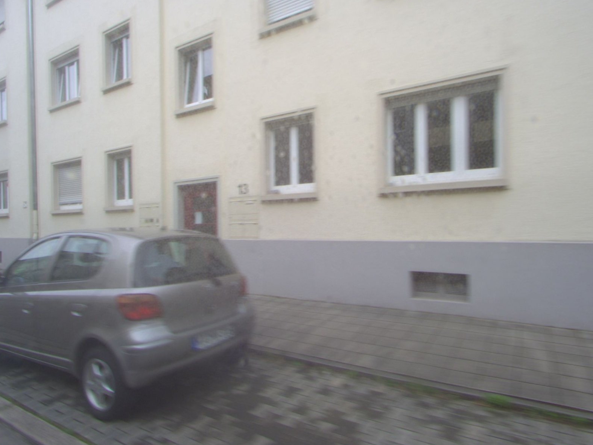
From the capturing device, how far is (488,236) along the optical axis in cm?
510

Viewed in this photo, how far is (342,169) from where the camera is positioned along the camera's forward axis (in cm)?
629

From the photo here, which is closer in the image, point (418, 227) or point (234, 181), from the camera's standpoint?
point (418, 227)

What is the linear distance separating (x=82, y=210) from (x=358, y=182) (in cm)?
842

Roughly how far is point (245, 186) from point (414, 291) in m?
3.75

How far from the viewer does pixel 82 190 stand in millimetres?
11007

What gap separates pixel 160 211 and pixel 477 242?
688cm

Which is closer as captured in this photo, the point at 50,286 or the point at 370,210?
the point at 50,286

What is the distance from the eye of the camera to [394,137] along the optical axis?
6028mm

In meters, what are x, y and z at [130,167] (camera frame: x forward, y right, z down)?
(9.85, -4.41, -1.40)

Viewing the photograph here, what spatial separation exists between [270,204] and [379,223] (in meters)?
2.21

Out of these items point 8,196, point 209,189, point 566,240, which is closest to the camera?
point 566,240

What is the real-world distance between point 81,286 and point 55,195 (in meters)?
10.4

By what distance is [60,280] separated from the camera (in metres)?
3.47

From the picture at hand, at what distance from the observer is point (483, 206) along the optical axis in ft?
16.8

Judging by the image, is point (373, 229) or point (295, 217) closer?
point (373, 229)

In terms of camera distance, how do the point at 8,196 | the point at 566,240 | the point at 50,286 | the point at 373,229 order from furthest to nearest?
the point at 8,196, the point at 373,229, the point at 566,240, the point at 50,286

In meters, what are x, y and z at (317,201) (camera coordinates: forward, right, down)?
(6.54, 0.38, -0.36)

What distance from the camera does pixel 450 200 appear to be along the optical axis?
17.7ft

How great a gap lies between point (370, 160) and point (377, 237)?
1.20 m

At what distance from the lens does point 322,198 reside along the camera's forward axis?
652 cm

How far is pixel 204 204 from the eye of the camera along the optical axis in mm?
9985

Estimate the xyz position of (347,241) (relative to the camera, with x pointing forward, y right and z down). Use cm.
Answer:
(619, 85, 30)
